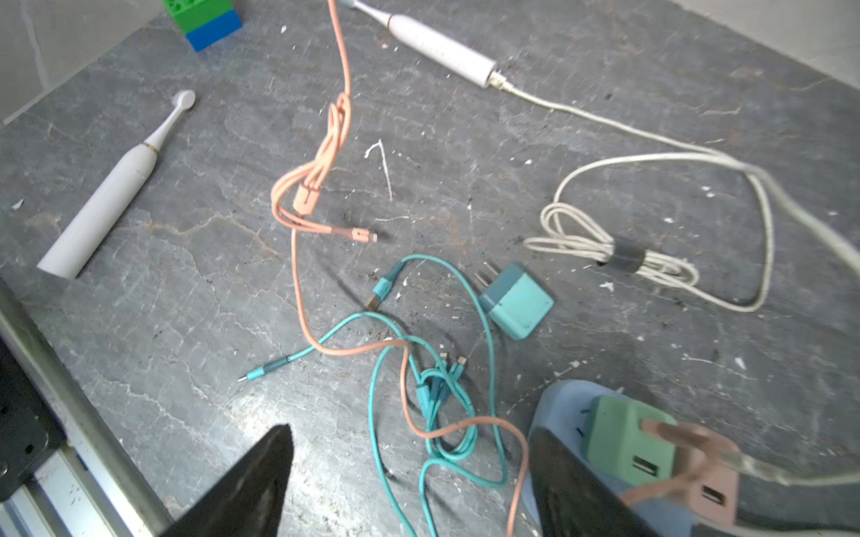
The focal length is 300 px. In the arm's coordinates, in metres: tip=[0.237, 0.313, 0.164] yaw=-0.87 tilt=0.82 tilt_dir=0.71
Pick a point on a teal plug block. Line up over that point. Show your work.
Teal plug block: at (516, 302)
Going straight down, the gripper lands at: (419, 409)
Gap right in the image ≈ 0.075 m
Gap up in the image ≈ 0.074 m
Image right, in the arm's axes = (cos(yaw), sin(yaw)) = (cos(-0.87), sin(-0.87)) = (0.645, -0.764)
Image up, in the arm's axes = (-sin(yaw), cos(yaw)) = (0.764, 0.645)
Move = gap right * image right + gap up * image up = 0.075 * (0.645, -0.764) + 0.074 * (0.764, 0.645) = (0.105, -0.010) m
Goal = tip + move = (0.237, 0.313) + (0.105, -0.010) = (0.342, 0.303) m
Distance to move = sqrt(0.105^2 + (-0.010)^2) = 0.105 m
Lined up already (within 0.02 m)? 0.105 >= 0.02, so no
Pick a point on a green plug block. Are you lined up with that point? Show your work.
Green plug block: at (619, 441)
Going straight down, the gripper lands at: (419, 409)
Gap right in the image ≈ 0.110 m
Gap up in the image ≈ -0.011 m
Image right, in the arm's axes = (cos(yaw), sin(yaw)) = (cos(-0.87), sin(-0.87)) = (0.645, -0.764)
Image up, in the arm's axes = (-sin(yaw), cos(yaw)) = (0.764, 0.645)
Move = gap right * image right + gap up * image up = 0.110 * (0.645, -0.764) + (-0.011) * (0.764, 0.645) = (0.063, -0.091) m
Goal = tip + move = (0.237, 0.313) + (0.063, -0.091) = (0.300, 0.222) m
Distance to move = sqrt(0.063^2 + (-0.091)^2) = 0.111 m
Lined up (within 0.02 m)? 0.111 >= 0.02, so no
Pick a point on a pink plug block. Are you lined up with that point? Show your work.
Pink plug block: at (698, 483)
Going straight down, the gripper lands at: (419, 409)
Gap right in the image ≈ 0.144 m
Gap up in the image ≈ -0.028 m
Image right, in the arm's axes = (cos(yaw), sin(yaw)) = (cos(-0.87), sin(-0.87)) = (0.645, -0.764)
Image up, in the arm's axes = (-sin(yaw), cos(yaw)) = (0.764, 0.645)
Move = gap right * image right + gap up * image up = 0.144 * (0.645, -0.764) + (-0.028) * (0.764, 0.645) = (0.071, -0.128) m
Goal = tip + move = (0.237, 0.313) + (0.071, -0.128) = (0.308, 0.185) m
Distance to move = sqrt(0.071^2 + (-0.128)^2) = 0.146 m
Lined up (within 0.02 m)? 0.146 >= 0.02, so no
